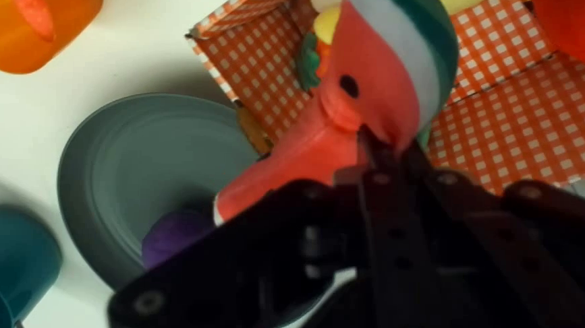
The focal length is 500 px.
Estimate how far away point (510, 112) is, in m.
0.310
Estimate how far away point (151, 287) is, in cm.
9.0
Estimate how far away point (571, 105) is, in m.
0.284
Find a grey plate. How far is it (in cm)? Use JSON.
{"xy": [156, 151], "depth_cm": 42.3}
